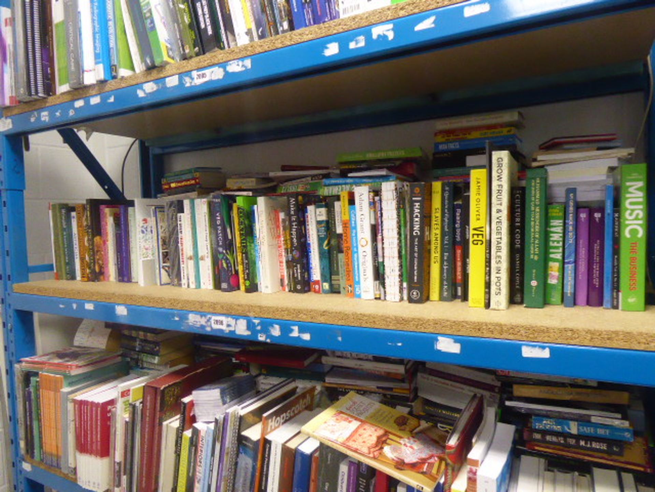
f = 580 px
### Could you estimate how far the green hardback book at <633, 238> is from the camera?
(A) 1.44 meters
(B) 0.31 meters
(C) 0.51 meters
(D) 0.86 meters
D

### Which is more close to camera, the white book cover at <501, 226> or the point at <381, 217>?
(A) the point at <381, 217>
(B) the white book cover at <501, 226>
B

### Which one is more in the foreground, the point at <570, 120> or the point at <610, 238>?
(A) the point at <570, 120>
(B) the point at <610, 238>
B

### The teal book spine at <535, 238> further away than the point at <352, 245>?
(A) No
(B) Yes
A

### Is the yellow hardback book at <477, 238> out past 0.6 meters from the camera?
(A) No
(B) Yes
B

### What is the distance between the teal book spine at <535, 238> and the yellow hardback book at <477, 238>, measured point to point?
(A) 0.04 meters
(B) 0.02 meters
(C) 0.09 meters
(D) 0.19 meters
C

